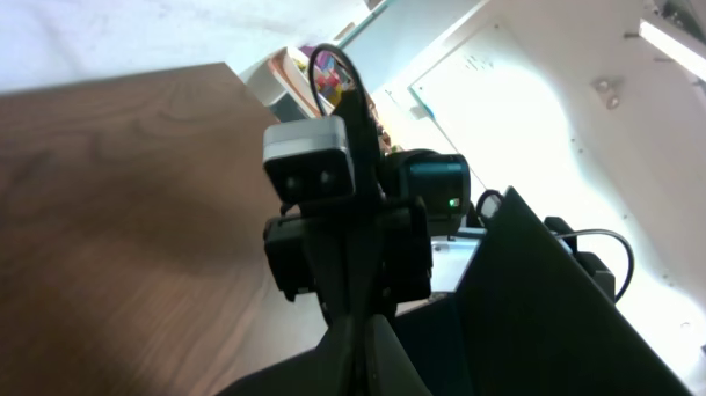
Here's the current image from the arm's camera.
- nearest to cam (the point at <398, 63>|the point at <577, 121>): The point at <398, 63>
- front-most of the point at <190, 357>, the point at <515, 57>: The point at <190, 357>
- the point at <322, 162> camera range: 0.2m
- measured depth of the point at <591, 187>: 3.2m
